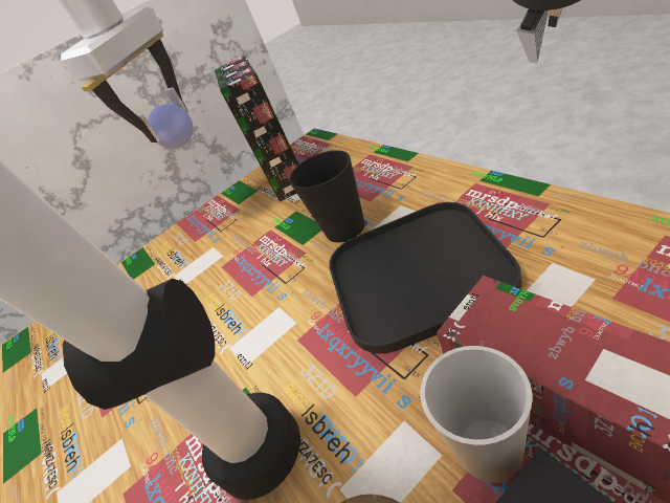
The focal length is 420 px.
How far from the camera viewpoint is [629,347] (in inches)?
10.64

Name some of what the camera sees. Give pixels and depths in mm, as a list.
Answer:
- tray [415,275]: 474 mm
- ball [171,126]: 528 mm
- cup [332,195]: 511 mm

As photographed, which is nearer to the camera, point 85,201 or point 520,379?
point 520,379

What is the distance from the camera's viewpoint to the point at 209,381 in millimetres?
298

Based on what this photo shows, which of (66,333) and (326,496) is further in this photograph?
(326,496)

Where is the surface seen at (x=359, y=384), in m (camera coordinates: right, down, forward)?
(0.024, 0.127, 0.400)

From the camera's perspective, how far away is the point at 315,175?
57.2 centimetres

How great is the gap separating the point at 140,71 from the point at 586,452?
827mm

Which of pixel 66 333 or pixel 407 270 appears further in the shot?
pixel 407 270

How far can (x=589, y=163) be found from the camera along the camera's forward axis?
143.8 centimetres

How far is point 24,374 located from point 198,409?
1.545 feet

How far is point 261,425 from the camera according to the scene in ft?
1.147

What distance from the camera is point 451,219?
522mm

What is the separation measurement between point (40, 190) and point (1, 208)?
65.2 cm

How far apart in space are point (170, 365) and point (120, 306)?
47mm

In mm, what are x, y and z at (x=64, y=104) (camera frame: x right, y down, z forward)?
(-449, -244, 695)

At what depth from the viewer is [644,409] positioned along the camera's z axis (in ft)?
0.795

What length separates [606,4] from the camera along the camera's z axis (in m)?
2.206
